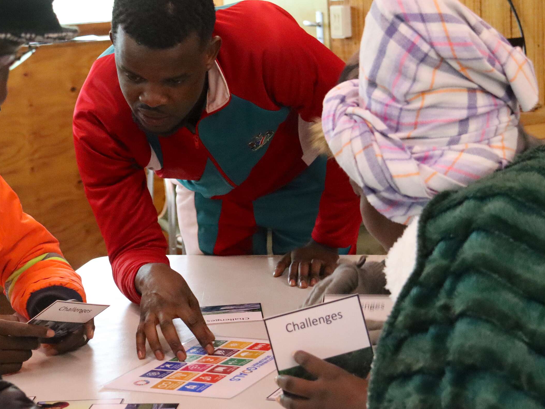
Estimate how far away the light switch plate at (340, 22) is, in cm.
380.5
